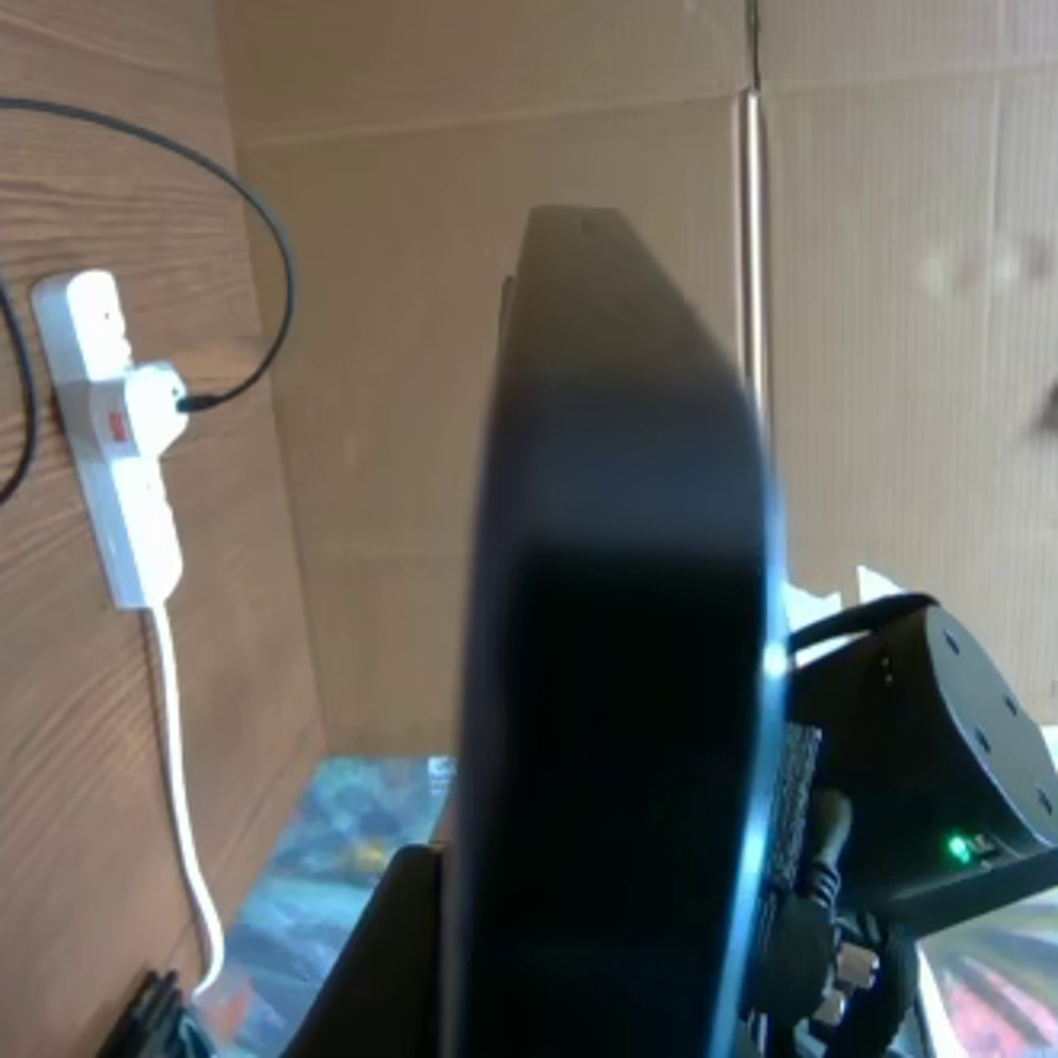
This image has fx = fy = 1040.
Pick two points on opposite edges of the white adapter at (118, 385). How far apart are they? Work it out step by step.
Actual size ≈ 20.2 cm
Edge pixels: (87, 274), (174, 585)
Apparent size = √((174 - 87)² + (585 - 274)²) = 323 px
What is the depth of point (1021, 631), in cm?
96.2
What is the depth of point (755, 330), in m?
0.907
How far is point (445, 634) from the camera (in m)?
1.027
